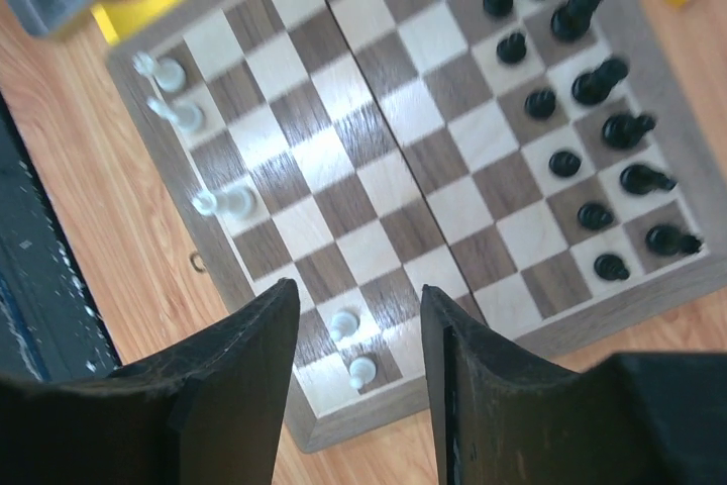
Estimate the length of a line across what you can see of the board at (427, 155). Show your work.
True span: about 28.6 cm
Edge pixels: (201, 254), (661, 53)
Apparent span = sqrt((661 - 201)^2 + (254 - 53)^2) = 502 px
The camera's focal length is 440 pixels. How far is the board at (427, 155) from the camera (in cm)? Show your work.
Depth = focal length * true span / apparent span = 440 * 28.6 / 502 = 25.1 cm
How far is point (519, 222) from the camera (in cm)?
24.1
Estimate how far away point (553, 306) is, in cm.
24.3
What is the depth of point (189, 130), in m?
0.267
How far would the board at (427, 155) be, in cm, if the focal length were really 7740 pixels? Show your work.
Depth = focal length * true span / apparent span = 7740 * 28.6 / 502 = 441.0 cm
